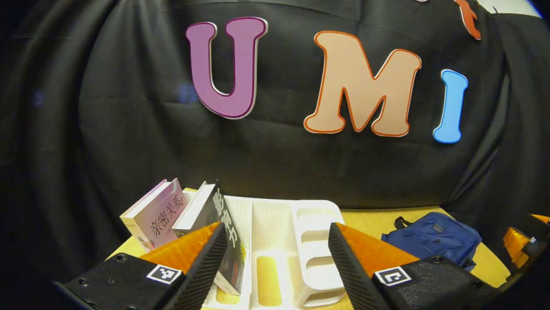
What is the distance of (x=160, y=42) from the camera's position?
430mm

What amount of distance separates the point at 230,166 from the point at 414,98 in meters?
0.60

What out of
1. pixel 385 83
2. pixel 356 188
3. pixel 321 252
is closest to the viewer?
pixel 321 252

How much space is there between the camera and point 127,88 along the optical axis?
1.489 ft

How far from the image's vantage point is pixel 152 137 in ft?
1.78

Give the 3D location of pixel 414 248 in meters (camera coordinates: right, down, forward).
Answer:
(0.358, 0.288, 0.379)

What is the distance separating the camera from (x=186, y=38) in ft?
1.42

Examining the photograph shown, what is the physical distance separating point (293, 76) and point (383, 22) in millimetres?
321

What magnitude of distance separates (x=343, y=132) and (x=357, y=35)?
30.3 cm

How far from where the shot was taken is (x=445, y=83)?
393 mm

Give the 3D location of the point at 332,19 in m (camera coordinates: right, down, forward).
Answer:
(0.145, -0.384, 0.383)

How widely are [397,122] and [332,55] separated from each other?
0.28 metres

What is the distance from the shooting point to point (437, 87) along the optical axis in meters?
0.41

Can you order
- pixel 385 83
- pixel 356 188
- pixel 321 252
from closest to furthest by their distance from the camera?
1. pixel 321 252
2. pixel 385 83
3. pixel 356 188

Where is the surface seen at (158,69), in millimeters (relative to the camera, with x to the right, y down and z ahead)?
(-344, -273, 465)

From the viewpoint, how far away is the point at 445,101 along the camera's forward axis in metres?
0.42

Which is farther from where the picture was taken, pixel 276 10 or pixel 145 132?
pixel 145 132

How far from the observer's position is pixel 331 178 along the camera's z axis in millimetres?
602

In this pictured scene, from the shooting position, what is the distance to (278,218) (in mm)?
420

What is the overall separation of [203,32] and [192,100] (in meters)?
0.22

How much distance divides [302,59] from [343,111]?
0.617 ft

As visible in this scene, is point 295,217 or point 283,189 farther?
point 283,189
